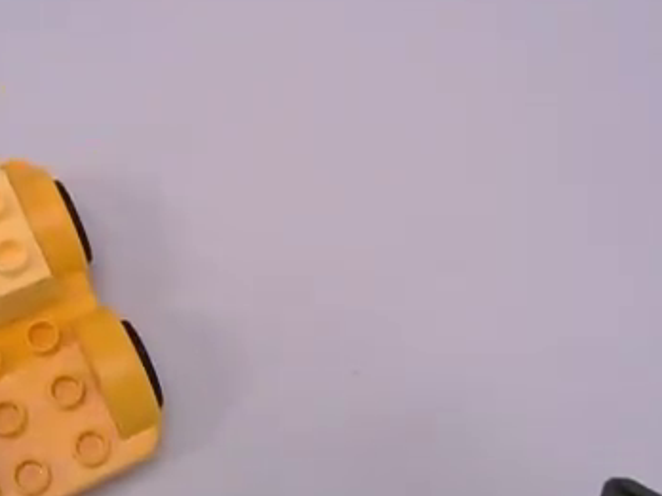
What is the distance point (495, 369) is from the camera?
23.8cm

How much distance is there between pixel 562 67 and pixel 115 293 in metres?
0.19

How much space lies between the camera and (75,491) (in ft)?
0.58

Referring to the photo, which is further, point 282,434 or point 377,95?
point 377,95

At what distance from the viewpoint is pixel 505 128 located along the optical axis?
28.1 centimetres

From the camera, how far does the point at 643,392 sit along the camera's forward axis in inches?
9.72

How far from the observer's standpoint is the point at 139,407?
18.1cm

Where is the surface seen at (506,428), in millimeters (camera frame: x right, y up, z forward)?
(51, -54, 230)

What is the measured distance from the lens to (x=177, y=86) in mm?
255

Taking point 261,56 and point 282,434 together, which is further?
point 261,56

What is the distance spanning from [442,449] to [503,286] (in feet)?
0.19

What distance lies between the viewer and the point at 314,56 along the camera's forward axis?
275 millimetres

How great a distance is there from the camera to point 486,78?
0.29 m

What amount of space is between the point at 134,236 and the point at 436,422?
10.7 centimetres

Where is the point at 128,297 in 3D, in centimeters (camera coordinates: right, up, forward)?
(-6.1, -1.5, 21.9)

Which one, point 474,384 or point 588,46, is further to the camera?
point 588,46

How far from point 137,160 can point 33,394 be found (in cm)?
8.9

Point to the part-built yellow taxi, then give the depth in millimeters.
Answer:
[10,363], 182 millimeters
